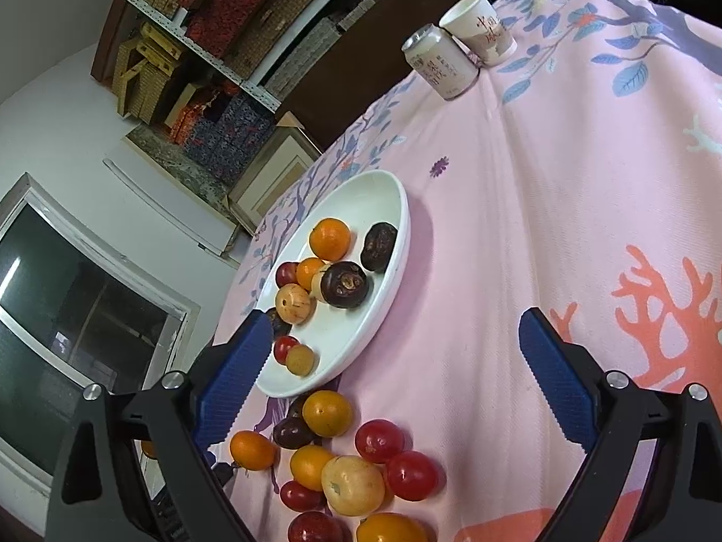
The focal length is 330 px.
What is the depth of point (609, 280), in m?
0.13
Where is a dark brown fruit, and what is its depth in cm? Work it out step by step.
Location: (378, 246)
Edges: (372, 271), (384, 222)
Size in the image = √((384 − 372)² + (271 − 222)²) = 50 px
Physical size ≈ 4.2 cm
Distance = focal length × physical size / size in the image = 330 × 4.2 / 50 = 27.7 cm
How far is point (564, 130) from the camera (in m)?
0.21
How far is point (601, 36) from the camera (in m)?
0.21
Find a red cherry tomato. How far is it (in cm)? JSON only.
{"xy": [378, 438], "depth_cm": 15.9}
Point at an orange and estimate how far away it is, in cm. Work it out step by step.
Location: (331, 235)
Edges: (320, 258), (339, 220)
Size in the image = √((339 − 320)² + (258 − 220)²) = 42 px
Physical size ≈ 4.5 cm
Distance = focal length × physical size / size in the image = 330 × 4.5 / 42 = 35.4 cm
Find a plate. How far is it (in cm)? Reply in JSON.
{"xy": [369, 199], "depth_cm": 35.6}
